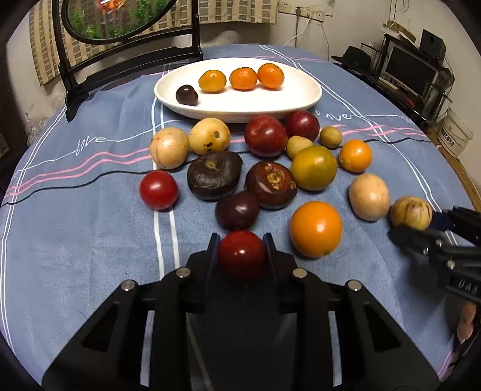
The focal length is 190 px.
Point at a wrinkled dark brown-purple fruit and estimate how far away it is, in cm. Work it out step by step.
Pixel: (237, 210)
Edges: (216, 218), (259, 206)
Size in pixels = sqrt((259 - 216)^2 + (218 - 206)^2) = 45 px
Physical size: about 3.1 cm
Depth = focal length * physical size / size in pixels = 190 * 3.1 / 45 = 13.1 cm
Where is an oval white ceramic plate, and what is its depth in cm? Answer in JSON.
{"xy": [299, 91], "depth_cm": 26.1}
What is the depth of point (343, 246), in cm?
12.5
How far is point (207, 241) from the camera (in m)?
0.13
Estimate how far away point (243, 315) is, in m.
0.10
